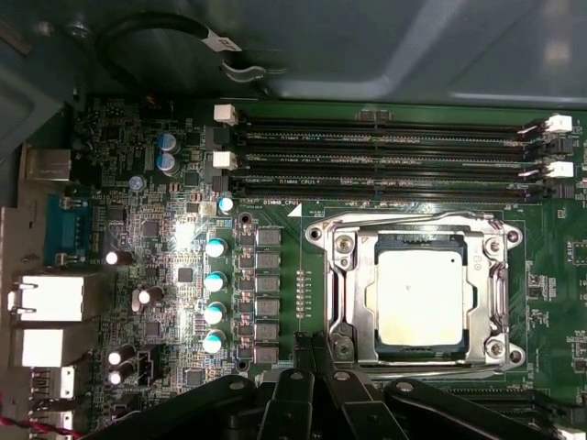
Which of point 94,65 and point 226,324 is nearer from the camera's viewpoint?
point 94,65

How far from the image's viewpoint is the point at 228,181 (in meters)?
0.15

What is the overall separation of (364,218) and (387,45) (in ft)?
0.24

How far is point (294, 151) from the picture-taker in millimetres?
170

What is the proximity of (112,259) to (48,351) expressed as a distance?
0.04 meters

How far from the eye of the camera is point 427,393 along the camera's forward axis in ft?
0.33

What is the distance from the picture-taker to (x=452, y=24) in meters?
0.12

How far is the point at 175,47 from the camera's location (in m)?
0.13

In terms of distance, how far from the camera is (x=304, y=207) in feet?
0.56

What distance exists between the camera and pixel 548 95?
16.8 cm

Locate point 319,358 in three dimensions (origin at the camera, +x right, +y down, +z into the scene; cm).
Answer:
(1.1, 5.0, 13.7)

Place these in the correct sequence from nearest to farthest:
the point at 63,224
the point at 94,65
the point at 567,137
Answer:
the point at 94,65, the point at 63,224, the point at 567,137

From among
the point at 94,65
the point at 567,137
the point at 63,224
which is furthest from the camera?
the point at 567,137

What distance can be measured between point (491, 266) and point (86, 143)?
19.8cm

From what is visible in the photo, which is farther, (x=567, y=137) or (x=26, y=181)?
(x=567, y=137)

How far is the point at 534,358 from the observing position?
17.2 centimetres

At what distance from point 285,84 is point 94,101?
9.1 centimetres

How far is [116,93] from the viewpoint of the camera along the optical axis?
6.67 inches

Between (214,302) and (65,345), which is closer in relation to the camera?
(65,345)

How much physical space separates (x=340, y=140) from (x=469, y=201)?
0.223ft

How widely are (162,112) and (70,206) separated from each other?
0.199 ft

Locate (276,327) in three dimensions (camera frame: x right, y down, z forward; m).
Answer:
(-0.007, 0.045, 0.161)

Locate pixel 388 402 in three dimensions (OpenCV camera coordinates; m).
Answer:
(0.027, 0.049, 0.101)
